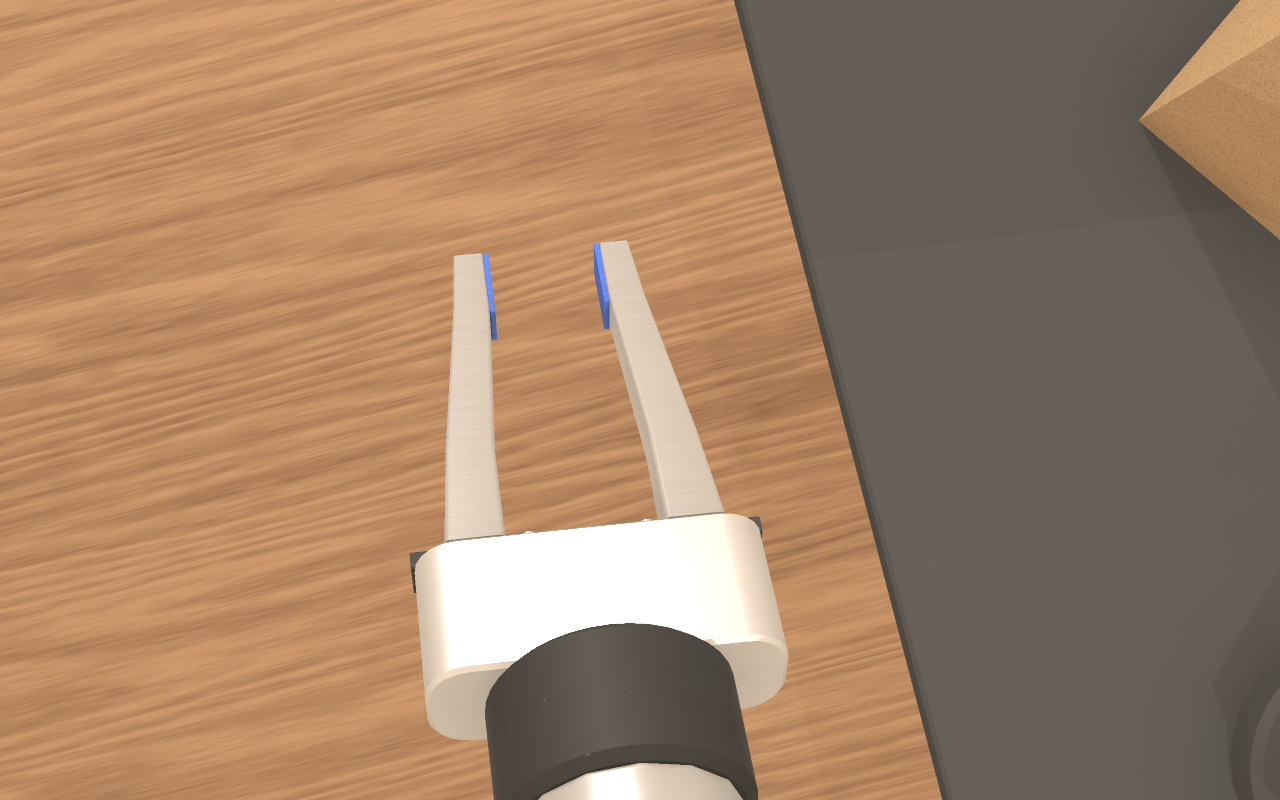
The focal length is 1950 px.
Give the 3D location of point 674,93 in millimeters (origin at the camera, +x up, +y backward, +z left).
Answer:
(239, -1520, -27)

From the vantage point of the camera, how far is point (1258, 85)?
700 millimetres

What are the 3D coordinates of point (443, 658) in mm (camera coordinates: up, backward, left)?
(-70, -527, 53)

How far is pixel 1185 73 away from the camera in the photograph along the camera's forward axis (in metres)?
0.811

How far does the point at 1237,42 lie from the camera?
73.4 centimetres

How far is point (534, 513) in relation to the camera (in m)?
1.517

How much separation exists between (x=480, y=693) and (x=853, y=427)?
33.9cm

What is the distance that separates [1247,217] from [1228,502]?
0.400ft

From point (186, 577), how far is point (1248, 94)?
1.019 meters

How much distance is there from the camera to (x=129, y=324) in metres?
1.520

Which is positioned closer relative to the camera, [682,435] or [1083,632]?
[682,435]

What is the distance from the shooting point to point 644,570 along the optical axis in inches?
21.48

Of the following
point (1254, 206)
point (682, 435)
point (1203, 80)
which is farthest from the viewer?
point (1254, 206)

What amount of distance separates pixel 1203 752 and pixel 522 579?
16.14 inches

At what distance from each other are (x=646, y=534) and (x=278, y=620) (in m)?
1.012

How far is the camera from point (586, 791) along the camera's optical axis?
486mm

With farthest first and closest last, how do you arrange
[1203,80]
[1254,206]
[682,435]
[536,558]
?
[1254,206]
[1203,80]
[682,435]
[536,558]

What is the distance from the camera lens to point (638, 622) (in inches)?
21.01

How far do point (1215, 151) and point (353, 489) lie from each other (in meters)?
0.871

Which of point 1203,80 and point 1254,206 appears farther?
point 1254,206

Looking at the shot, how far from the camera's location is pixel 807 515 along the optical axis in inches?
59.69

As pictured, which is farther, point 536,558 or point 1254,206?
point 1254,206

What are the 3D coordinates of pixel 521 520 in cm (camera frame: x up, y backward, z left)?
(-9.4, -151.7, 9.2)
